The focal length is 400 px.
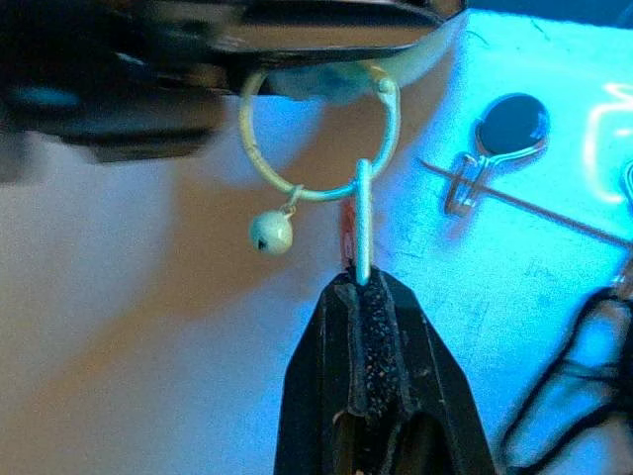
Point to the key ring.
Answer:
[318, 134]

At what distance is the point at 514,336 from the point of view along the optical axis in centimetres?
11.2

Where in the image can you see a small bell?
(271,232)

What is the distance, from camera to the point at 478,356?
115mm

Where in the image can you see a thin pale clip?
(363, 222)

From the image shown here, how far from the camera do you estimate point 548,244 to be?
115 mm

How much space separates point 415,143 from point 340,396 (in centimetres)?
9.6

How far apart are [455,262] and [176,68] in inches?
3.73

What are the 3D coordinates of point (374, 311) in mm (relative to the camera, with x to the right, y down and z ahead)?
(11, 16, 80)

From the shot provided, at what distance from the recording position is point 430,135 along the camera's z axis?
0.14m

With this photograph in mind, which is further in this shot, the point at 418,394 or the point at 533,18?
the point at 533,18

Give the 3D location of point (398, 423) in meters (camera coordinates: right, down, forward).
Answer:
(0.013, 0.030, 0.063)

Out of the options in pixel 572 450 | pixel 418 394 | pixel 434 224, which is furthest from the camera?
pixel 434 224

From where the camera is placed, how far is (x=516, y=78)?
131mm

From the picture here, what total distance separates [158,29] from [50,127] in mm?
27

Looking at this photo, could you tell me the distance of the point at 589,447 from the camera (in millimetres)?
97

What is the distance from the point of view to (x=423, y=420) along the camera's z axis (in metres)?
0.06

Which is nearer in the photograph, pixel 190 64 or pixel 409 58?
pixel 190 64

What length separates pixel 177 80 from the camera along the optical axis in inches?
3.07
